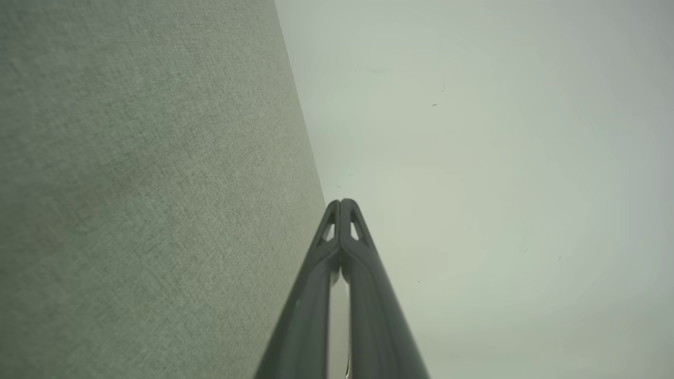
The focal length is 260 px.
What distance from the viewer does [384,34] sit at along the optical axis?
43.6 cm
